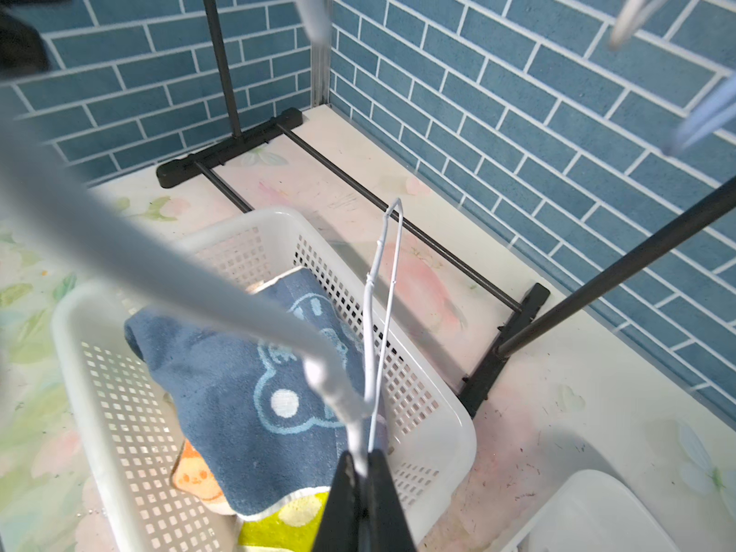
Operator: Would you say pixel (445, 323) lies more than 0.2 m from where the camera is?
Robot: Yes.
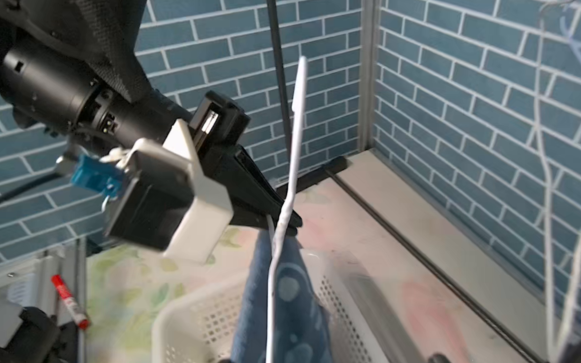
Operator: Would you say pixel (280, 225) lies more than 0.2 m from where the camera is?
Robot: Yes.
